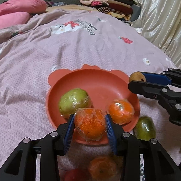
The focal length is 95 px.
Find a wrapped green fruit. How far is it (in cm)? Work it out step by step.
Location: (74, 101)
Endpoints: (58, 109), (88, 95)
Apparent size = sqrt((88 - 58)**2 + (109 - 95)**2) = 33 px
True size ~ 4.7 cm
Depth = focal length * true size / apparent size = 95 * 4.7 / 33 = 13.5 cm
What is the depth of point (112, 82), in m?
0.182
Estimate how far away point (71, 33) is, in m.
0.283
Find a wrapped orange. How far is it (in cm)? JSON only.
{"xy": [121, 111], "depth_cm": 13.4}
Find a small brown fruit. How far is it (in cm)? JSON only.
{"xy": [135, 77], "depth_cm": 11.4}
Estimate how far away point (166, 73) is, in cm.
10.6
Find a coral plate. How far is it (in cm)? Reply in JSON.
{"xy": [102, 81], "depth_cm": 18.2}
